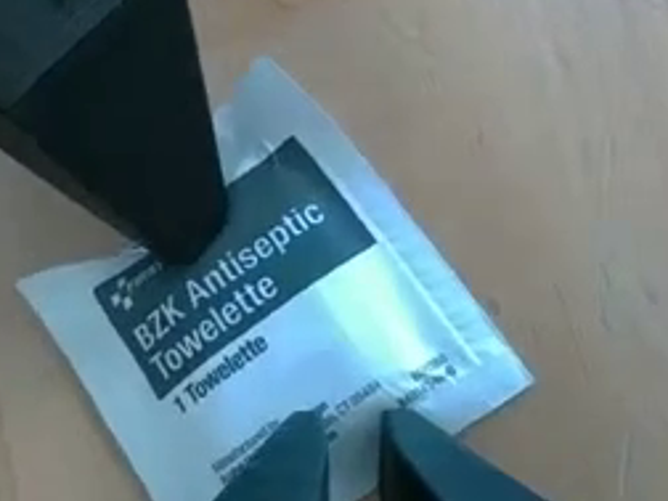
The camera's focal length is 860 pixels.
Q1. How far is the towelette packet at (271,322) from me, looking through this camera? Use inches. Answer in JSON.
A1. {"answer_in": 4.5}

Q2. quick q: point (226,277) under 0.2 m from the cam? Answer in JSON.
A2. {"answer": true}

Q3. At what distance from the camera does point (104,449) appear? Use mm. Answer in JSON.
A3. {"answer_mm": 115}

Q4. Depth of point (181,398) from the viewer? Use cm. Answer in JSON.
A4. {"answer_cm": 11.3}

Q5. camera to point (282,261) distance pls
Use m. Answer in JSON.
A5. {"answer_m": 0.115}

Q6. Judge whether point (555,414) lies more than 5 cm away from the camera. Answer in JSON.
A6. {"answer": true}

